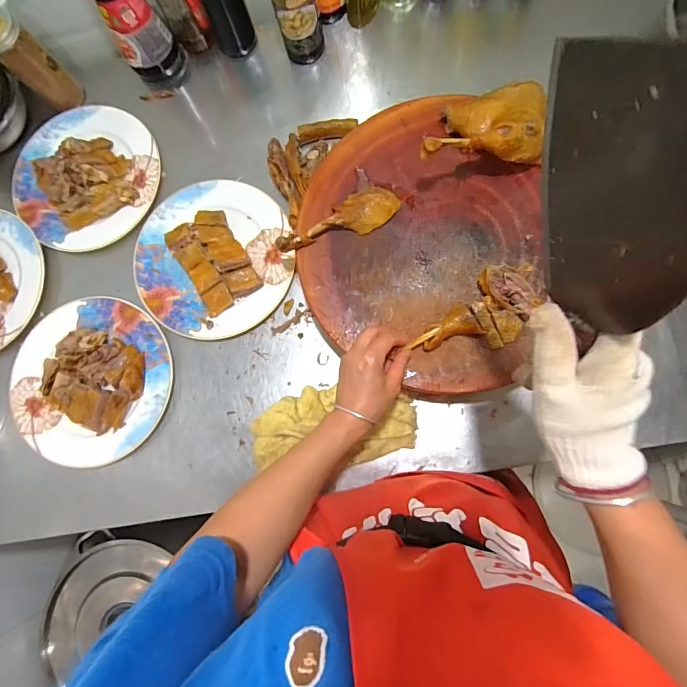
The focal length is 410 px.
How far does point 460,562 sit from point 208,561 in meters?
0.170

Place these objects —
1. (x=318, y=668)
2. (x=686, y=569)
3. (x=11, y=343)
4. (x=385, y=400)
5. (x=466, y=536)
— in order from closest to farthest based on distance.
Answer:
(x=318, y=668)
(x=686, y=569)
(x=466, y=536)
(x=385, y=400)
(x=11, y=343)

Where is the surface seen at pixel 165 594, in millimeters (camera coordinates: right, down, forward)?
(-108, 151, 245)

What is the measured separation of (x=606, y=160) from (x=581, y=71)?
40 mm

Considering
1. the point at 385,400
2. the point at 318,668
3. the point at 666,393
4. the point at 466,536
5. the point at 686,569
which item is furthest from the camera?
the point at 666,393

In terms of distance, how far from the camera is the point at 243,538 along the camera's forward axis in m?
0.356

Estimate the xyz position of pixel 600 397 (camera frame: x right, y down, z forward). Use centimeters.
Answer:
(16.4, 3.4, 25.9)

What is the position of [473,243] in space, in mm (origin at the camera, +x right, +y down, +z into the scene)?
(171, -131, 536)

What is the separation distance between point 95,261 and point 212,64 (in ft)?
1.360

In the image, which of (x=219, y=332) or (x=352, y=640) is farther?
(x=219, y=332)

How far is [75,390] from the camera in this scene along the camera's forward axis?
591 millimetres

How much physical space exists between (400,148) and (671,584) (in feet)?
1.766

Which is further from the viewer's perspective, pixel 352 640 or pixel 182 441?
pixel 182 441

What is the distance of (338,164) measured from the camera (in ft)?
1.869

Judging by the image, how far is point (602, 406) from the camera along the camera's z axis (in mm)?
260

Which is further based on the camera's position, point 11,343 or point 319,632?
point 11,343

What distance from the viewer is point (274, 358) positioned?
619mm

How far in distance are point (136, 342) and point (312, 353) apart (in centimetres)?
27.5

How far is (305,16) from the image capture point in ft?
1.965

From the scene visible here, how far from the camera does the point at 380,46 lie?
0.759 m

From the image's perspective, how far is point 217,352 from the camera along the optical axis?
2.059ft

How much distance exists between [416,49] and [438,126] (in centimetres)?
32.0

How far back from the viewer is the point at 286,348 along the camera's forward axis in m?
0.621
